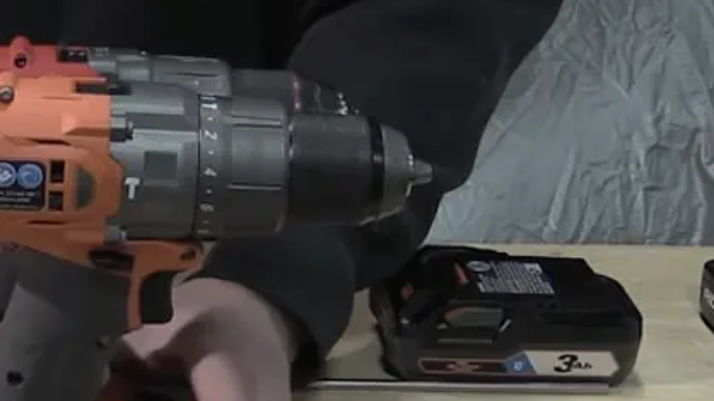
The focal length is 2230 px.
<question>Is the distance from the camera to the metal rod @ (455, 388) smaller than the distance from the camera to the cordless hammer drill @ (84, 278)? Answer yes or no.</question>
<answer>No</answer>
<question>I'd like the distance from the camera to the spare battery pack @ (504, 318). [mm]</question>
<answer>957 mm</answer>
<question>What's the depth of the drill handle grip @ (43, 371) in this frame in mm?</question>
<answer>767 mm</answer>
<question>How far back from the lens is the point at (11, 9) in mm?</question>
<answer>971 mm</answer>
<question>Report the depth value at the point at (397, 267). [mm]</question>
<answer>985 mm</answer>
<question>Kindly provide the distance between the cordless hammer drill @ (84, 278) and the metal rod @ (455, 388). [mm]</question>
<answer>265 mm</answer>
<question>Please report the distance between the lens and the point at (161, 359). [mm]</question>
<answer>873 mm</answer>
